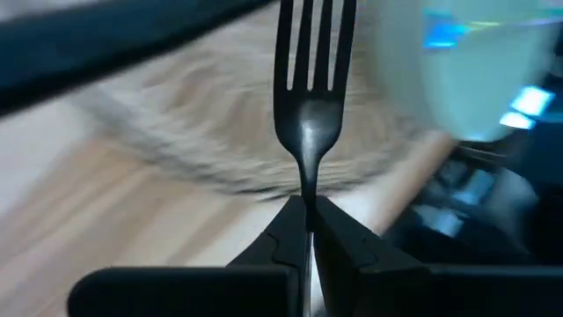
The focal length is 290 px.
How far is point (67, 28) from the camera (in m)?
0.14
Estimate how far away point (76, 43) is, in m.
0.15
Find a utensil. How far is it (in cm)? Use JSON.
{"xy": [308, 109], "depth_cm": 9.7}
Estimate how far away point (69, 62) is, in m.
0.15
